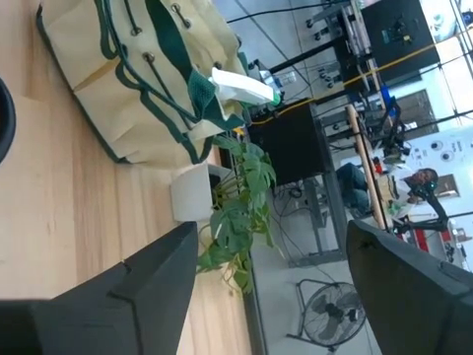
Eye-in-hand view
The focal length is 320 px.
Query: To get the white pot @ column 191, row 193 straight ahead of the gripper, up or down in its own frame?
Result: down
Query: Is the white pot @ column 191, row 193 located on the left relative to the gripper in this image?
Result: yes
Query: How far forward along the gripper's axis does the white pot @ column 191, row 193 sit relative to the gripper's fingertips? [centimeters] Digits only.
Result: 25.9
